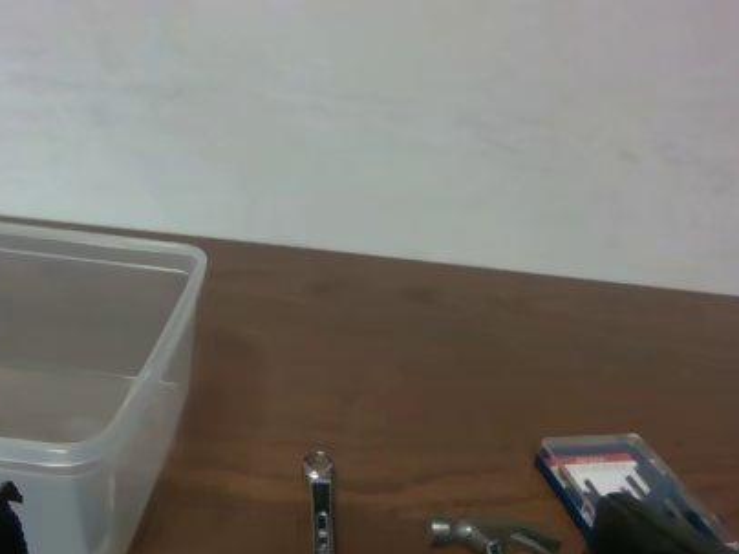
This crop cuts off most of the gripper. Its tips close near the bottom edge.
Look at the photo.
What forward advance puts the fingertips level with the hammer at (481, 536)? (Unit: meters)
0.161 m.
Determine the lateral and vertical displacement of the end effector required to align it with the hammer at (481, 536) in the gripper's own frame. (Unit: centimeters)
Right by 9.2 cm / down by 15.3 cm.
